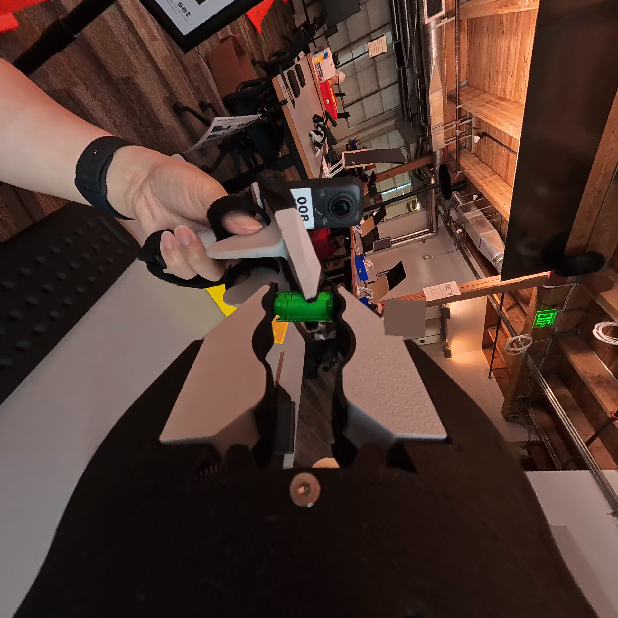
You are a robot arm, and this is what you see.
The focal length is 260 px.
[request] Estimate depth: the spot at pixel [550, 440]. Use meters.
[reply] 4.967
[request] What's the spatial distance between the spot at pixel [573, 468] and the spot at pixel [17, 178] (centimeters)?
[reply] 665.5
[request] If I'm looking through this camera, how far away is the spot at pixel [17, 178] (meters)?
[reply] 0.227
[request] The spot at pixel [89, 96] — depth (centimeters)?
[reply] 119.4
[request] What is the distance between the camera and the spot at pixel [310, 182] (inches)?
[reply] 9.6
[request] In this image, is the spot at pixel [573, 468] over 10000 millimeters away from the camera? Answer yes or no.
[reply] No
